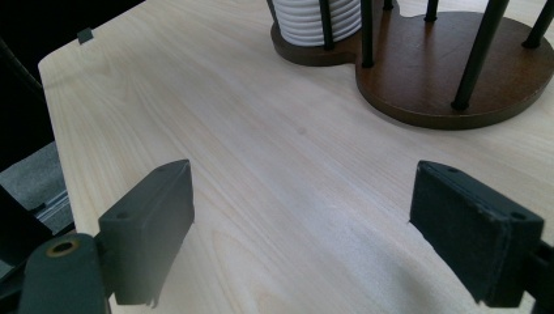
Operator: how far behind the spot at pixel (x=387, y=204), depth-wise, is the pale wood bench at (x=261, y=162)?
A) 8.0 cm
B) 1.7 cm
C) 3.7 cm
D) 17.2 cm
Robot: C
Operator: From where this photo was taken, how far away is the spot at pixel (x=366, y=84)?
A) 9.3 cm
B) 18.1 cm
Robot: B
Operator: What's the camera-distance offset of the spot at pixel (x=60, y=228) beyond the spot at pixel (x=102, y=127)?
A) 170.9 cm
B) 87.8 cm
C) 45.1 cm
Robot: B
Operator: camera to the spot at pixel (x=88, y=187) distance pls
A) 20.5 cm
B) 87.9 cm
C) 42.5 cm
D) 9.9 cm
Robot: A
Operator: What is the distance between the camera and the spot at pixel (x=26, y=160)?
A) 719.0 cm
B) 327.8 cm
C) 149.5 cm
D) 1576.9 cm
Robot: C
